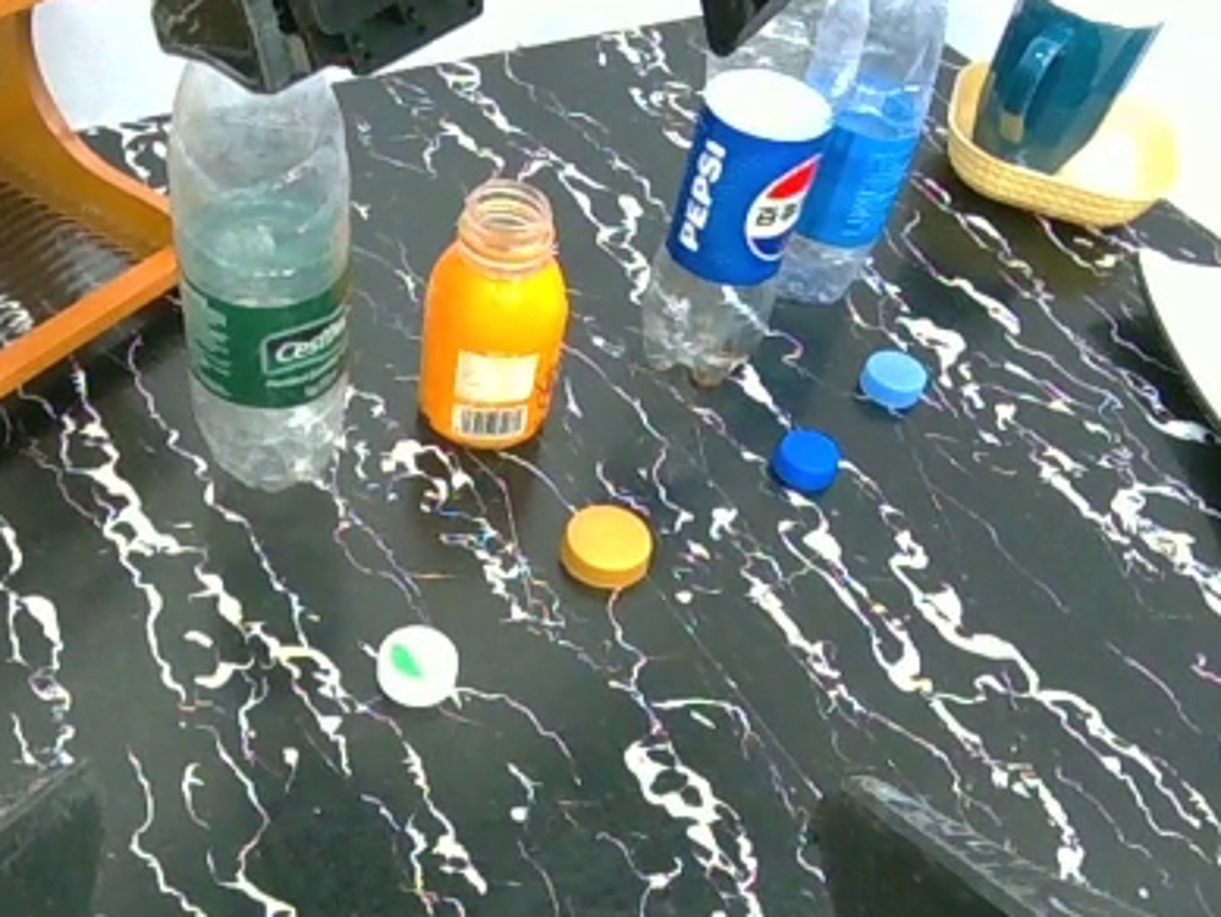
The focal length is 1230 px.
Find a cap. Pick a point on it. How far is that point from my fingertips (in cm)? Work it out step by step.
Where the fingertips would meet: at (472, 789), depth ≈ 14.9 cm
Cap: at (604, 554), depth ≈ 54.0 cm
Forward = object depth - fingertip depth = 54.0 - 14.9 = 39.1 cm
Right of the fingertips ≈ 5.3 cm
Down from the fingertips ≈ -5.3 cm
Total distance = sqrt(forward^2 + right^2 + down^2) = sqrt(39.1^2 + 5.3^2 + (-5.3)^2) = 39.8 cm
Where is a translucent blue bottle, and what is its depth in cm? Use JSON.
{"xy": [883, 108], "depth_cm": 59.3}
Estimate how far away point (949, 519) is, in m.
0.595
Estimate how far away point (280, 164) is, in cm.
39.3
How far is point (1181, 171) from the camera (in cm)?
83.5
